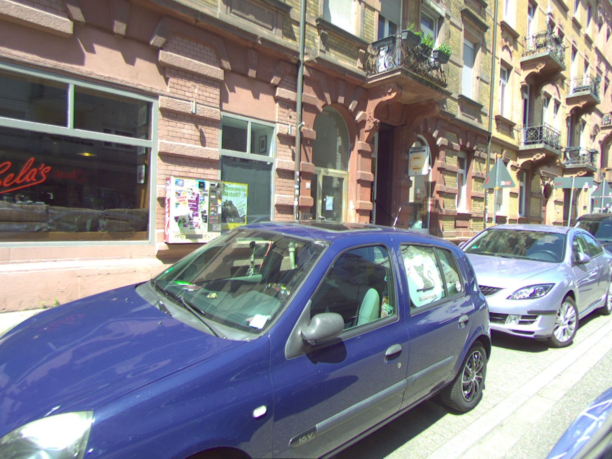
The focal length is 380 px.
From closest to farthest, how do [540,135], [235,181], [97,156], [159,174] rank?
[159,174] < [235,181] < [97,156] < [540,135]

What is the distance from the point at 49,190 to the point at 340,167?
275 inches

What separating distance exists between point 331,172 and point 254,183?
7.68 feet

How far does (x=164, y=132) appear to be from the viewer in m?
6.03

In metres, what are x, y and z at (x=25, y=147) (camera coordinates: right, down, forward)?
(-6.91, -1.94, 9.01)

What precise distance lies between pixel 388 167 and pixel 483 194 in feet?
18.5

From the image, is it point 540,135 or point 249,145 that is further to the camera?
point 540,135

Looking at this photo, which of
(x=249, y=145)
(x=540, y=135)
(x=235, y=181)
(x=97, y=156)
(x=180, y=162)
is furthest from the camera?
(x=540, y=135)

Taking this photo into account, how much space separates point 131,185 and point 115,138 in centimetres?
76

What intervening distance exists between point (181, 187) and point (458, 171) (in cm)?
1104

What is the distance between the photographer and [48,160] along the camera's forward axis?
372 inches

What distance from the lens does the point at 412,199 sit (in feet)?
40.2

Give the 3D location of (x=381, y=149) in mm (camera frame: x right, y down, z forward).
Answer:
(2061, -2130, 10570)

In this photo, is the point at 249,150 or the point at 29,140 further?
the point at 29,140

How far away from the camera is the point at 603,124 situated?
83.7 feet

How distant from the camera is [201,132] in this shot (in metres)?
6.45

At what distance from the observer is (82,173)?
10.0 m

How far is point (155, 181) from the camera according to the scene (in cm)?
577

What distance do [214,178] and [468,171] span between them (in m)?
10.2

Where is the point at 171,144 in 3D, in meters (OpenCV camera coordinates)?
(-2.19, -1.33, 6.06)

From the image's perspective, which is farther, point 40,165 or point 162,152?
point 40,165

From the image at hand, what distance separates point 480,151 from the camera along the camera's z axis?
13.7m

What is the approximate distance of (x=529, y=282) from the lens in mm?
4474
